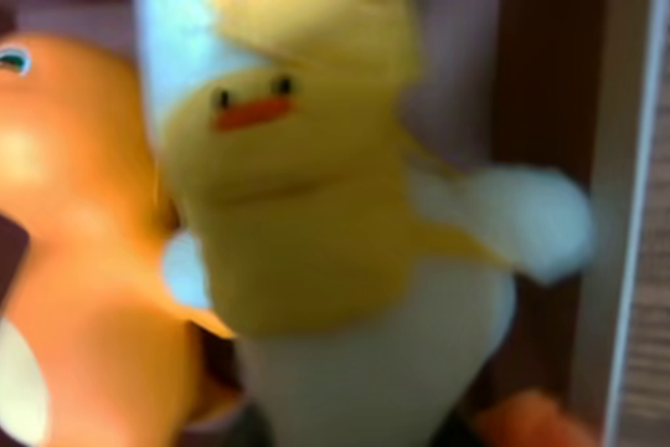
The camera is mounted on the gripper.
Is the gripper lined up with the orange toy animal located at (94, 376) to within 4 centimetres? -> no
